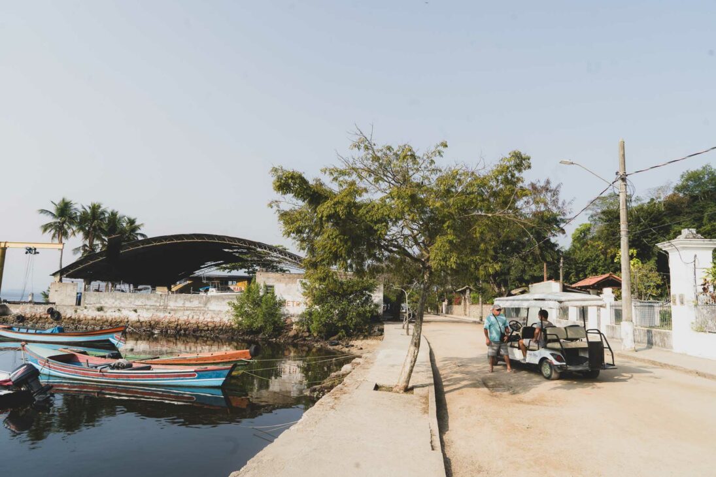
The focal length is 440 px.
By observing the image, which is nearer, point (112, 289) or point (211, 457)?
point (211, 457)

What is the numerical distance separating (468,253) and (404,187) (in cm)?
207

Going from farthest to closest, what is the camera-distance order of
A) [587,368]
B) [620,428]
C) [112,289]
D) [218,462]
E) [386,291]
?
[112,289] > [386,291] > [587,368] > [218,462] > [620,428]

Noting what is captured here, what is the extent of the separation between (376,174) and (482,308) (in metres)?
40.3

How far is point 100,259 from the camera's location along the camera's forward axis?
40.5 metres

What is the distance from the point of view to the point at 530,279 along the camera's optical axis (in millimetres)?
44719

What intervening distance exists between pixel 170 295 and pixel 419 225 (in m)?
33.1

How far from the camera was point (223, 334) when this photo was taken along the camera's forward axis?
113ft

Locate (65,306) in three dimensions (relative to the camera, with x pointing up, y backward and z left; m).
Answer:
(-6.05, -39.34, 25.93)

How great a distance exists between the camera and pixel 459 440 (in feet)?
22.7

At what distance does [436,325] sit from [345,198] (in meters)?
29.7

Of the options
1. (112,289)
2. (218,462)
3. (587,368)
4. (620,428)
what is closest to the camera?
(620,428)

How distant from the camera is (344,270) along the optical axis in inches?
396

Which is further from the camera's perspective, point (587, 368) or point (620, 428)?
point (587, 368)

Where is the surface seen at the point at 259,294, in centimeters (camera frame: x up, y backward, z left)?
(-421, -3347, 739)

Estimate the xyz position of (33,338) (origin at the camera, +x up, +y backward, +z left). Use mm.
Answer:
(-6230, -27766, 20262)

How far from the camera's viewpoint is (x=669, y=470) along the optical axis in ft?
18.1

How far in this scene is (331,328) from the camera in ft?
100

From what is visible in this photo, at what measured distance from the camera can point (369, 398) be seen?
30.5 feet

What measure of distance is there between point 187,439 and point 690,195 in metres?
62.7

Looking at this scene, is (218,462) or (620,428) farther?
(218,462)

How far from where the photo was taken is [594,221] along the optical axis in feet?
208

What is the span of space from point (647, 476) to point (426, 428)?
2943mm
